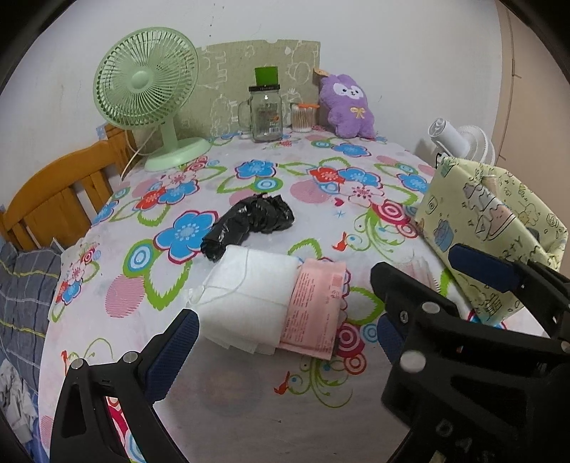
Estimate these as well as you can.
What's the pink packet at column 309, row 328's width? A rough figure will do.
The pink packet at column 309, row 328 is approximately 4cm in width.

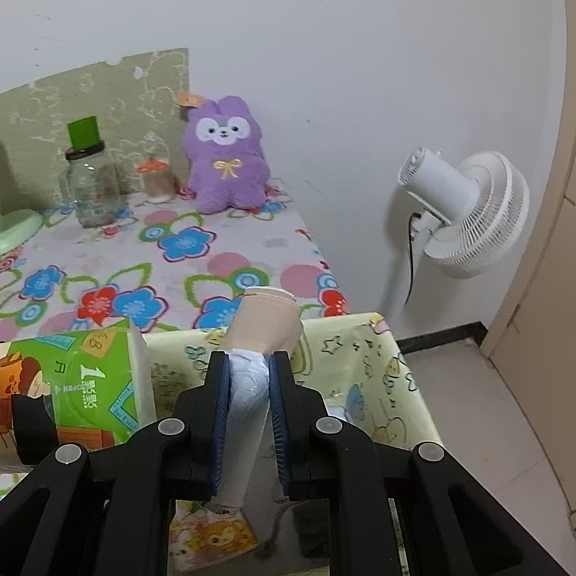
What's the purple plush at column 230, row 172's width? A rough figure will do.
The purple plush at column 230, row 172 is approximately 12cm in width.

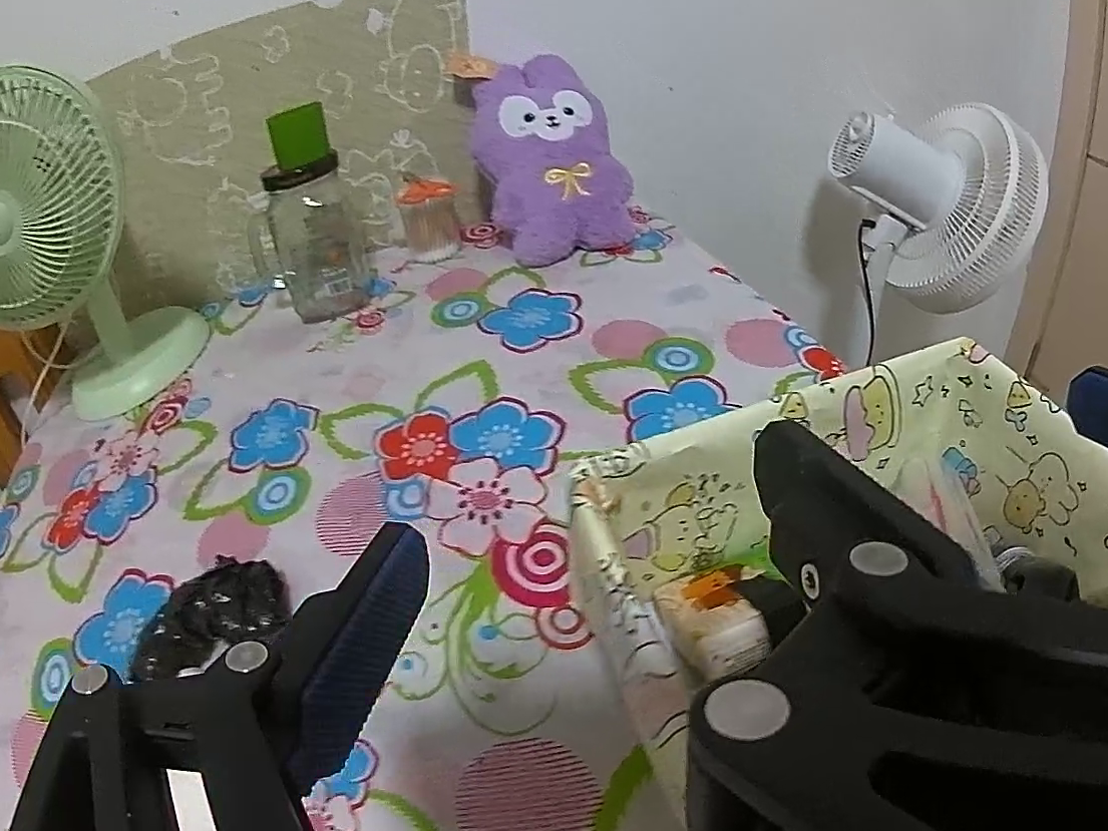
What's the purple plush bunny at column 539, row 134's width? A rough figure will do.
The purple plush bunny at column 539, row 134 is approximately 12cm in width.

